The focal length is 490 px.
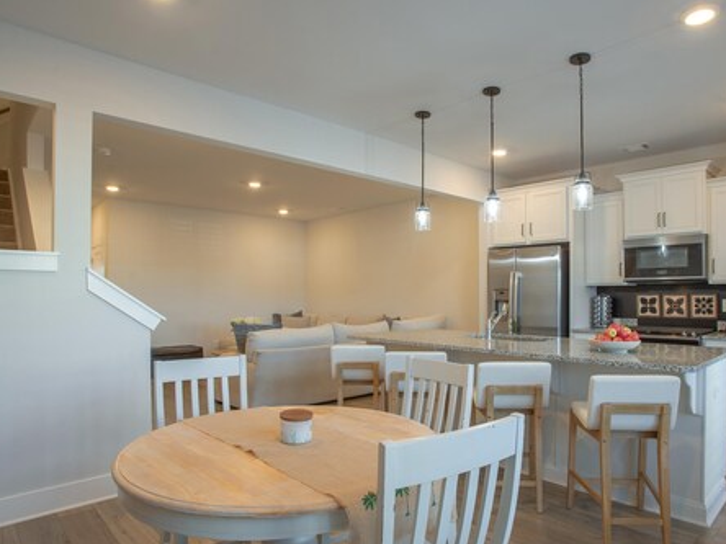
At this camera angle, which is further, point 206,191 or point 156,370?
point 206,191

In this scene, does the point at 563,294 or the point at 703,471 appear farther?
the point at 563,294

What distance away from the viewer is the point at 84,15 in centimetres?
272

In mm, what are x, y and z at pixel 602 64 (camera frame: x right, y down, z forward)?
(1479, -1273, 2893)

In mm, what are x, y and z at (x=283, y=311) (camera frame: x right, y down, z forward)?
(-1395, 733, 9031)

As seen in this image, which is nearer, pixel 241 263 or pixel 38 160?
pixel 38 160

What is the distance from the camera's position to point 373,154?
4365 millimetres

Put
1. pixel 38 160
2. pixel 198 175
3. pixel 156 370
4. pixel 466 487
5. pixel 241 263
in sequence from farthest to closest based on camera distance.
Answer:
1. pixel 241 263
2. pixel 198 175
3. pixel 38 160
4. pixel 156 370
5. pixel 466 487

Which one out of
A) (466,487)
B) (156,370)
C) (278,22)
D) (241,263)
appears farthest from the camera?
(241,263)

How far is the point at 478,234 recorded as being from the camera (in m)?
6.02

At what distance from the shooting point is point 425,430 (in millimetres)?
1774

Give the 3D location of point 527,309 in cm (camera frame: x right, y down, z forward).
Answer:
(170, 39, 480)

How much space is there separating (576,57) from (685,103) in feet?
4.11

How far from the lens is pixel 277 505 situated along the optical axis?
3.81 feet

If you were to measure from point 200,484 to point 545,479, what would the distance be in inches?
96.9

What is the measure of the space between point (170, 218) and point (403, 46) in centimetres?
602

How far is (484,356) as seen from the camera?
323 centimetres

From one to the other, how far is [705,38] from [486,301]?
3.21 meters

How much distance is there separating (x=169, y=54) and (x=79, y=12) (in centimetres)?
48

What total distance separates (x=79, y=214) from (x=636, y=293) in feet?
15.5

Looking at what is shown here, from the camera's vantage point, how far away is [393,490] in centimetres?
93

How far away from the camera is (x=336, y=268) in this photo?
853cm

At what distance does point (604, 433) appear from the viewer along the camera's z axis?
6.96 feet
